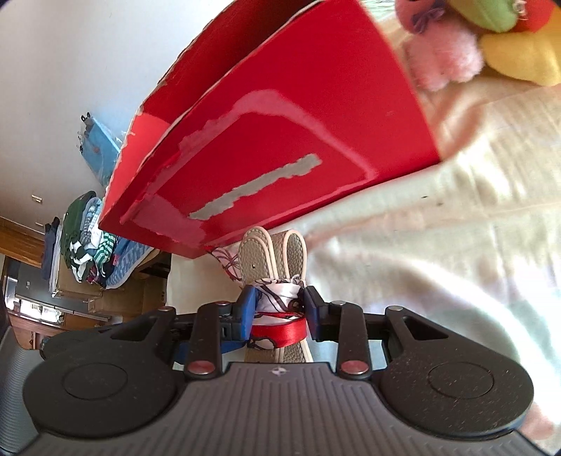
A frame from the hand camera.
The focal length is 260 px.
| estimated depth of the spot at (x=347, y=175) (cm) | 16.4 |
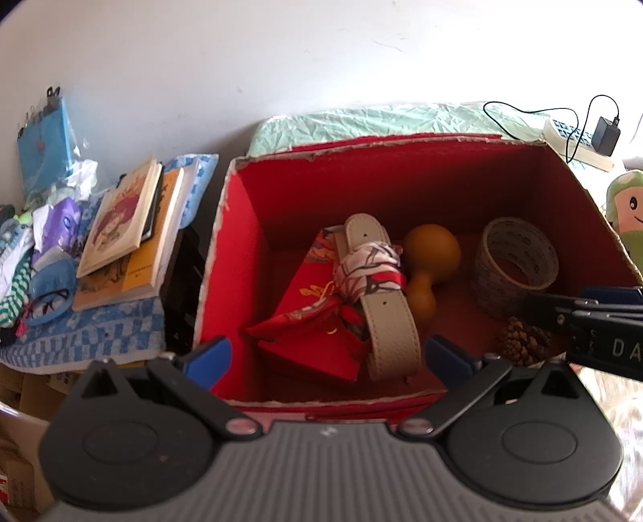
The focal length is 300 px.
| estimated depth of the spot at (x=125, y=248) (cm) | 33.6 |
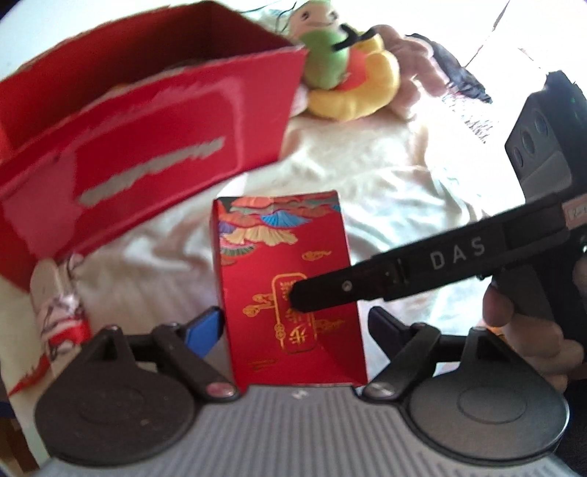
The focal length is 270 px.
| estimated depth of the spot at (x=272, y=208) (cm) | 16.1 |
